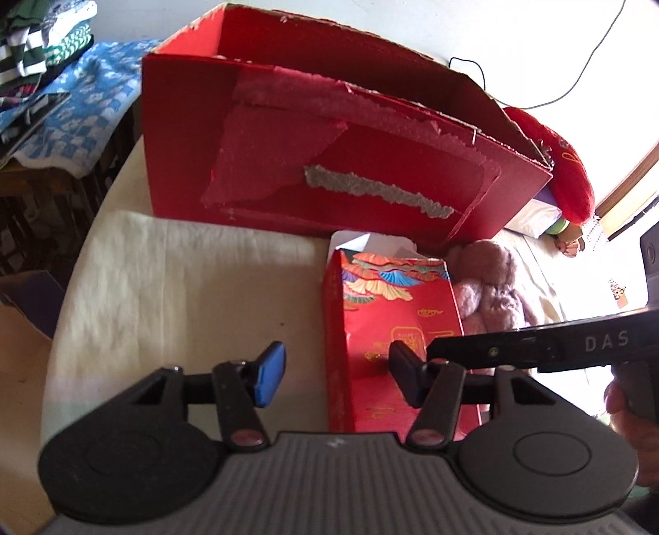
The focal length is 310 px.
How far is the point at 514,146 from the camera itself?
0.225 m

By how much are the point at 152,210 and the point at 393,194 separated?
174 mm

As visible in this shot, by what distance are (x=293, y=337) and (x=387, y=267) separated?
7.4 centimetres

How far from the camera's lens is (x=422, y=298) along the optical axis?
18.7 cm

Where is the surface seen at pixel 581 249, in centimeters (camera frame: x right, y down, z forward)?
(40.6, -4.1, 39.4)

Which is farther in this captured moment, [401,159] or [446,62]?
[446,62]

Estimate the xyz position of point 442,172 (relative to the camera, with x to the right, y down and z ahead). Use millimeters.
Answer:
(68, -67, 187)

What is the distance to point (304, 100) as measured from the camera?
0.138 metres

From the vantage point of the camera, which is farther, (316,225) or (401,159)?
(316,225)

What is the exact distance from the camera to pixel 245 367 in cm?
10.4

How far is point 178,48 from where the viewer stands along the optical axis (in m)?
0.134

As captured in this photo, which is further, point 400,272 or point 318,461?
point 400,272

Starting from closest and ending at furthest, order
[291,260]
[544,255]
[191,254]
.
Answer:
[191,254]
[291,260]
[544,255]

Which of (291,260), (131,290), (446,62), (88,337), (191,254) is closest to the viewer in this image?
(88,337)

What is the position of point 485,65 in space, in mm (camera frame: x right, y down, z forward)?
(375, -535, 586)

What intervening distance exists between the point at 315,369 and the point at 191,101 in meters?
0.170

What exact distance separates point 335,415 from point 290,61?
322 millimetres

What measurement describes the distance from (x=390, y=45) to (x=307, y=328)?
0.290m

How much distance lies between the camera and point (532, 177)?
0.627 ft

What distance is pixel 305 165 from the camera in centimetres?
17.6

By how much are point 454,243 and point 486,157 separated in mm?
96

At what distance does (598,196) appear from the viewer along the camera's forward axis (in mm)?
1001

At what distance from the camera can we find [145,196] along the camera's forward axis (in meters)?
0.204
